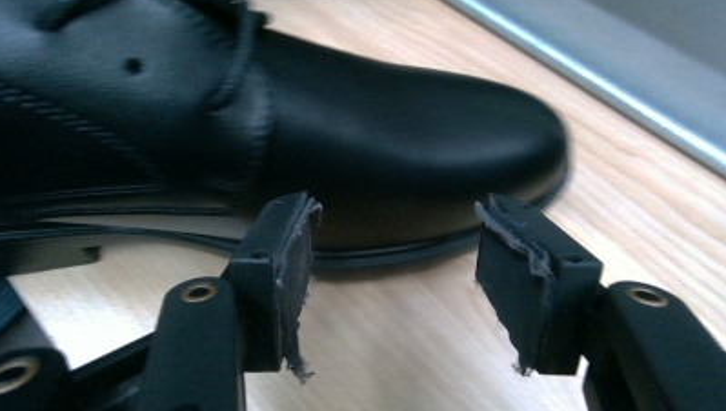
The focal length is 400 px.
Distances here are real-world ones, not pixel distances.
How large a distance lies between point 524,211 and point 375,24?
0.20 metres

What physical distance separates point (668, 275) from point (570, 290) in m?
0.15

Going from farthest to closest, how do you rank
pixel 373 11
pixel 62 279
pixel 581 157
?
pixel 373 11 > pixel 581 157 > pixel 62 279

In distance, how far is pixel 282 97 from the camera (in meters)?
0.12

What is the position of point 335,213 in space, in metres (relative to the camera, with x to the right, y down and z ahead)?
(-0.008, 0.002, 0.117)

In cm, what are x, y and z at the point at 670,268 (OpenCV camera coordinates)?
(14.2, 2.9, 18.4)

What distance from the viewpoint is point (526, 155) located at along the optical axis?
129 millimetres

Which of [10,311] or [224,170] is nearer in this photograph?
[224,170]

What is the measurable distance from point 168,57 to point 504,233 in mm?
100

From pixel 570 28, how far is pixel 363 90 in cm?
22.0

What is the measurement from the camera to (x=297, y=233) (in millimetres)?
82

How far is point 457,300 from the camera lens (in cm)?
16.6

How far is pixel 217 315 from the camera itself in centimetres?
6.1

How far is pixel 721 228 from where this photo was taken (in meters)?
0.20

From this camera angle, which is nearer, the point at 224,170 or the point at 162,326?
the point at 162,326

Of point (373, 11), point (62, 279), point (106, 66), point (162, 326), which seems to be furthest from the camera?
point (373, 11)

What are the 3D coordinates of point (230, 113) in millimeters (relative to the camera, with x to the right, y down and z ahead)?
(-39, -27, 114)

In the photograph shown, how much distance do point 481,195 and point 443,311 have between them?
2.35 inches

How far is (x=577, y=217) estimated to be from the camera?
0.19 meters

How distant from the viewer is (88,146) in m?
0.11

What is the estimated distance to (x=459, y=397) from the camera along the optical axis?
148mm

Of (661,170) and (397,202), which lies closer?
(397,202)

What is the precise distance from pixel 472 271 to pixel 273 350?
0.389ft
